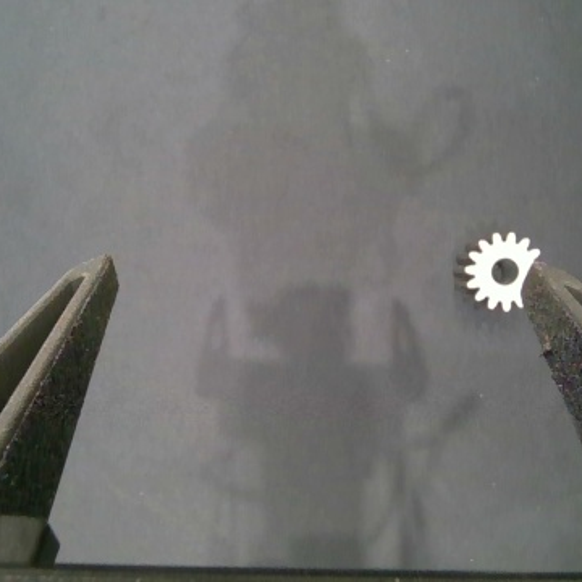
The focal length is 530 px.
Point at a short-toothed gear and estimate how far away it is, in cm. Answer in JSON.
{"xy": [505, 251], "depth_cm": 28.1}
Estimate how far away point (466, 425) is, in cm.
30.9
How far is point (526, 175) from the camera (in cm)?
30.3
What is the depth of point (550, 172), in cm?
30.2
